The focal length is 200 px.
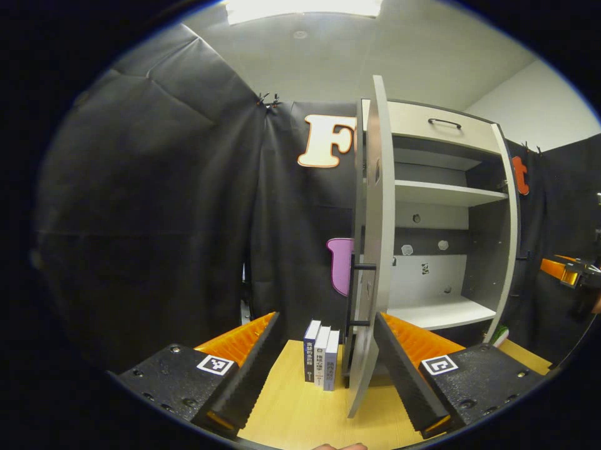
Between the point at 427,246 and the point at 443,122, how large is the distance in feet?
1.717

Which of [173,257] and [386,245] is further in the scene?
[173,257]

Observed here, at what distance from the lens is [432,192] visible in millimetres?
496

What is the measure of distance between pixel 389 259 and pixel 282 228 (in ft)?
2.181

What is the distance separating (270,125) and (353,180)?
0.522 metres

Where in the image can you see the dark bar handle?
[350, 294]

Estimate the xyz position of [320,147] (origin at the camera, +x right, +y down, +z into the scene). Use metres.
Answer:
(0.081, -0.393, 0.823)

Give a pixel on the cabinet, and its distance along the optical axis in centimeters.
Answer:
(449, 187), 43.6 centimeters

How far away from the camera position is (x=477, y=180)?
534 millimetres

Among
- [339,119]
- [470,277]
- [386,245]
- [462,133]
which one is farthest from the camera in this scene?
[339,119]

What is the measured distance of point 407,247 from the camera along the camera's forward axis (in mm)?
671

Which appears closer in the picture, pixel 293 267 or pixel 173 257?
pixel 173 257

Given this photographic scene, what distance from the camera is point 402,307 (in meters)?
0.591

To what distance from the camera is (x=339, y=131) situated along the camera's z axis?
0.815 metres

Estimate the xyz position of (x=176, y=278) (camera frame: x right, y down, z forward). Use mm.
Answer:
(-338, 157, 447)

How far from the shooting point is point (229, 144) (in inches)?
24.90

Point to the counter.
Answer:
(305, 412)

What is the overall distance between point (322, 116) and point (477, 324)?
3.969ft

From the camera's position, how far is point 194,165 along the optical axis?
19.43 inches

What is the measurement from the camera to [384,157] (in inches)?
8.36
